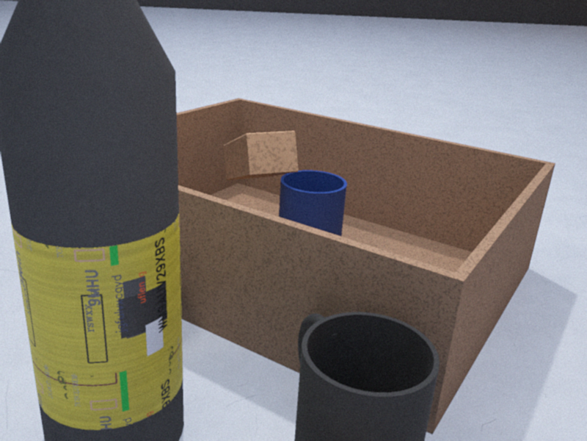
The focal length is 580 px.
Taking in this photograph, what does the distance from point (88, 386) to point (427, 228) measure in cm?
45.3

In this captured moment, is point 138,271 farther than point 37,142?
Yes

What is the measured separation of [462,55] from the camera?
7.366ft

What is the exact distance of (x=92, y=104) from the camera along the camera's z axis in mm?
255

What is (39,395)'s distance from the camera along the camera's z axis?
1.110ft

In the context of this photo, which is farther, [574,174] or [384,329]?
[574,174]

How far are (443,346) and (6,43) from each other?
0.969ft

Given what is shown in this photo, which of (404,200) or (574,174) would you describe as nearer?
(404,200)

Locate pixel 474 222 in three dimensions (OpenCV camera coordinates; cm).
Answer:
(20.0, 0.2, 63.8)

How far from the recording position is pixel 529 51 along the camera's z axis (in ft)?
8.249

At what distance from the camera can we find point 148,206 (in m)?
0.290

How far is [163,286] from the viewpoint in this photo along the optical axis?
0.316m

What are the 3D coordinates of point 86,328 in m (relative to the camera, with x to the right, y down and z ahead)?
(-0.107, 0.056, 0.300)

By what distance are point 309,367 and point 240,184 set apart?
1.671 ft

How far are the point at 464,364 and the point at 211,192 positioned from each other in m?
0.430

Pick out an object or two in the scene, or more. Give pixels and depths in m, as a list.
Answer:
- box [261,155]: 0.561 m
- mug [364,367]: 0.382 m

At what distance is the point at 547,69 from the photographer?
2.032 m

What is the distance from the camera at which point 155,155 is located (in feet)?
0.933
